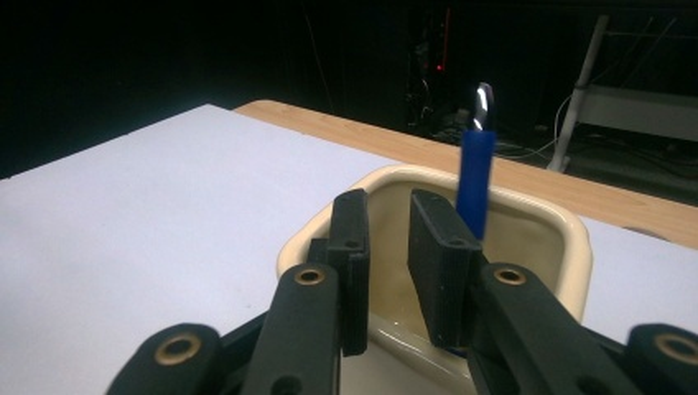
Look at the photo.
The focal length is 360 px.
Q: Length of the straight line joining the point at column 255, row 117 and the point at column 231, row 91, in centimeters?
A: 90.2 cm
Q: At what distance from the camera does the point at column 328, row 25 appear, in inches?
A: 55.8 in
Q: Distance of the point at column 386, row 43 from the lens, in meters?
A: 1.427 m
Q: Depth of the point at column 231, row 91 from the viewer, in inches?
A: 52.8 in
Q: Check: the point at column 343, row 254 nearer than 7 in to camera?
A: yes
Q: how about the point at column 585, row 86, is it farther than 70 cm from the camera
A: yes
